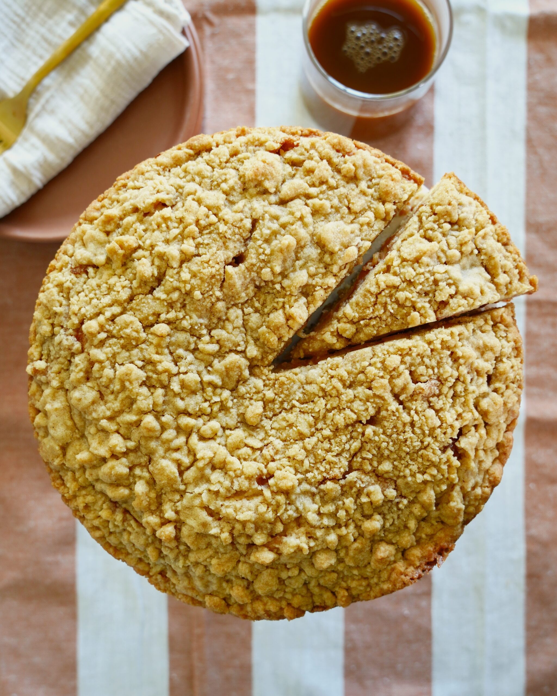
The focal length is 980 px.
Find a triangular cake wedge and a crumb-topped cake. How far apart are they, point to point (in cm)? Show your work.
Triangular cake wedge: at (428, 273), depth ≈ 45.9 cm
Crumb-topped cake: at (244, 420), depth ≈ 46.4 cm
Gap across the image ≈ 11.0 cm
Depth gap = 46.4 - 45.9 = 0.5 cm
Distance = √(gap across the image² + depth gap²) = √(11.0² + 0.5²) = 11.0 cm
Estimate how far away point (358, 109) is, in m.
0.56
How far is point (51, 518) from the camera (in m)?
0.60
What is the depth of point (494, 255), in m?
0.47
